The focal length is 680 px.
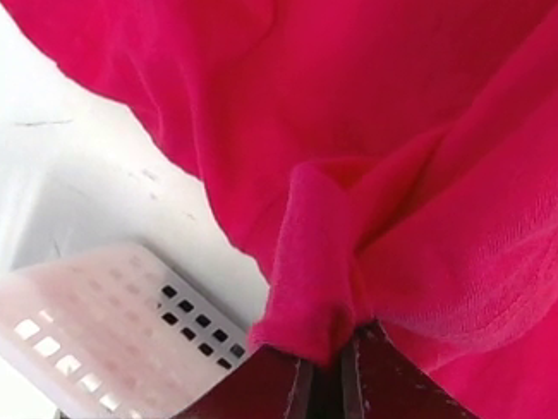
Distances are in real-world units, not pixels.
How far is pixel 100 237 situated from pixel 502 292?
0.258 m

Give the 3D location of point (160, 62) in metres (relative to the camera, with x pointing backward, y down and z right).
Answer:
(-0.248, -0.053, -0.042)

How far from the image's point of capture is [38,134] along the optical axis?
13.91 inches

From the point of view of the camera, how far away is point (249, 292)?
0.325 m

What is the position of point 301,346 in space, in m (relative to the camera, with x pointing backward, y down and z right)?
(-0.107, 0.022, 0.004)

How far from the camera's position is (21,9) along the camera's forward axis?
12.00 inches

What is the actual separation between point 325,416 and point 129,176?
24.1cm

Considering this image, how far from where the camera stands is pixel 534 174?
145mm

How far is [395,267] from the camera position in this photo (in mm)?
138

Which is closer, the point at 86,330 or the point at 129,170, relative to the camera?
the point at 86,330

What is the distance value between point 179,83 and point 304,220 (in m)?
0.134

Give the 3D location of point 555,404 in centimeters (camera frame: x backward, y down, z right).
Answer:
(-22.8, 6.9, 9.8)

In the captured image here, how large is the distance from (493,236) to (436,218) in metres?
0.013

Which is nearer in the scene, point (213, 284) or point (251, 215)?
point (251, 215)

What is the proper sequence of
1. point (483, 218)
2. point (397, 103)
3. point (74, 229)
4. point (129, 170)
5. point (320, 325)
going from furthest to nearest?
point (74, 229) > point (129, 170) > point (397, 103) > point (483, 218) > point (320, 325)

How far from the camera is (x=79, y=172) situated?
35.0 cm

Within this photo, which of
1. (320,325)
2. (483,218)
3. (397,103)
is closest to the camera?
(320,325)

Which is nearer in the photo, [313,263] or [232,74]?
[313,263]

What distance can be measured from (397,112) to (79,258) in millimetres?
162

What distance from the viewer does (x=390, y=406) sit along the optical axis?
0.082 metres

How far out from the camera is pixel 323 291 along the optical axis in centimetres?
12.3

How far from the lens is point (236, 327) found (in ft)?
1.073

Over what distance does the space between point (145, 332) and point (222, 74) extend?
0.385 ft
